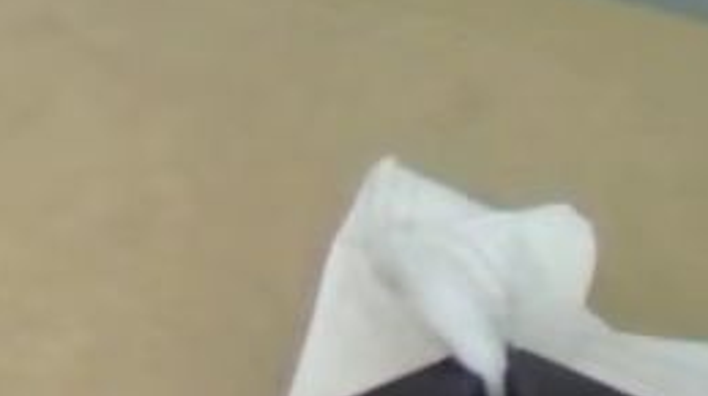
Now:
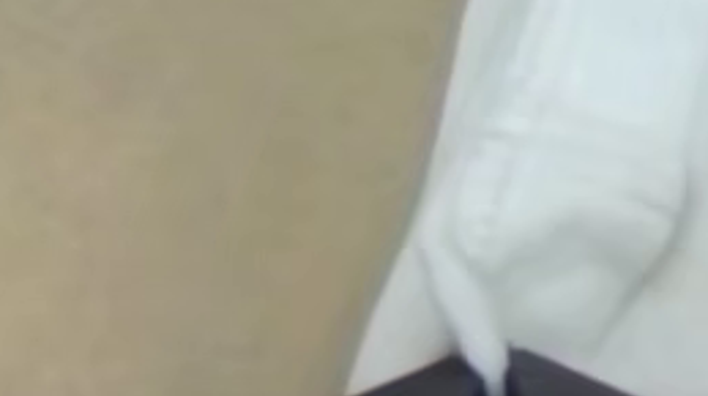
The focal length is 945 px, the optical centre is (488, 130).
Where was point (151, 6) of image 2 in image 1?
out of view
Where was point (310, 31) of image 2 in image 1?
out of view
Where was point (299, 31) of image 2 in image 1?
out of view
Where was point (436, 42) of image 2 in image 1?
out of view
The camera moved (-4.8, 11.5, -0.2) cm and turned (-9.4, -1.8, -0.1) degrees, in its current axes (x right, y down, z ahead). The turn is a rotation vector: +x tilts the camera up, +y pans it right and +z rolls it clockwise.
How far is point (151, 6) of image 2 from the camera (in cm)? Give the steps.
In image 1: out of view, so can't triangulate
Depth by eye ≈ 18.1 cm
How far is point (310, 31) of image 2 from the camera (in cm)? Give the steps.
In image 1: out of view, so can't triangulate
Depth by eye ≈ 18.4 cm
